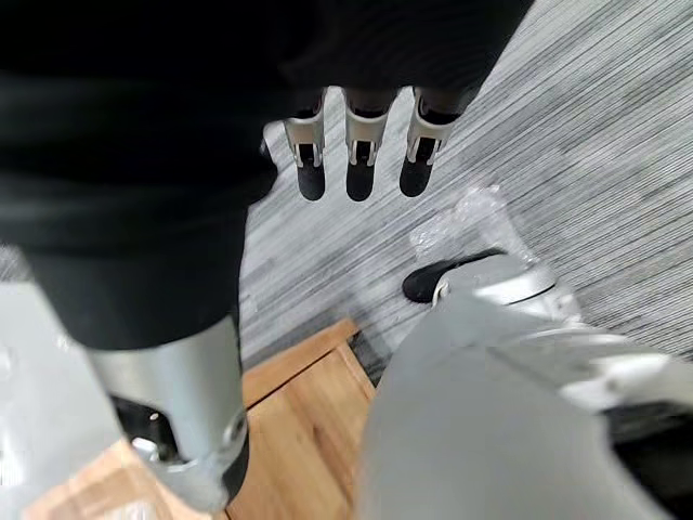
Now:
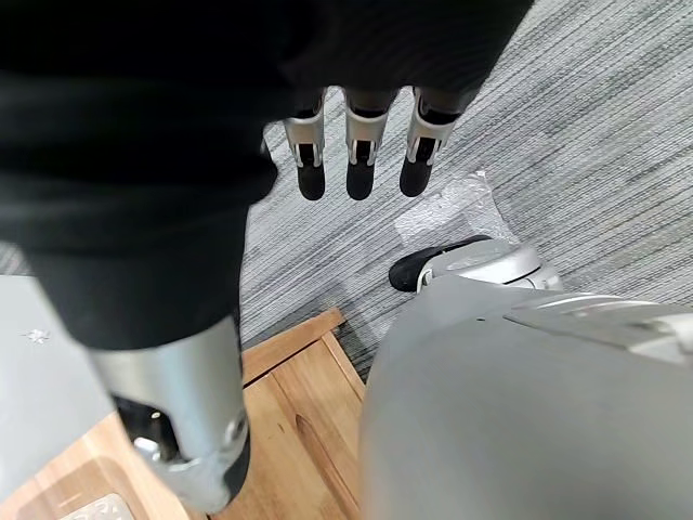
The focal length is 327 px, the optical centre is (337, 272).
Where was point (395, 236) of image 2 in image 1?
[409, 249]
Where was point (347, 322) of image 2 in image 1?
[361, 332]
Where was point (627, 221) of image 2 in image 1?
[644, 236]
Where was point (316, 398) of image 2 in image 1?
[332, 408]
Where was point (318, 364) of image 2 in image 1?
[334, 375]
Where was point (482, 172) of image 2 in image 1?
[496, 187]
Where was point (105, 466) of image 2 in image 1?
[135, 475]
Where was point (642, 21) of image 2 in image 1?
[656, 40]
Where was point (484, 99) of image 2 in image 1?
[499, 115]
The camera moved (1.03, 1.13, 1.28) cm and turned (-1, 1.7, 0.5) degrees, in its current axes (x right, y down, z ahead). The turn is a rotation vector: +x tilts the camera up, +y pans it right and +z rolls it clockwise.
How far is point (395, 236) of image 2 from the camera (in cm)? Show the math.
In image 1: (409, 249)
Lens distortion: small
With the camera's turn undone = (409, 249) rotated by (1, -1.7, -0.5) degrees = (399, 243)
Parallax in y = 243 - 236 = 7 px, too small to triangulate
Depth ≈ 63.6 cm
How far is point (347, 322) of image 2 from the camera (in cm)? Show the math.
In image 1: (361, 332)
Lens distortion: small
With the camera's turn undone = (361, 332) rotated by (1, -1.7, -0.5) degrees = (352, 326)
Parallax in x = 352 - 347 = 5 px, too small to triangulate
Depth ≈ 68.5 cm
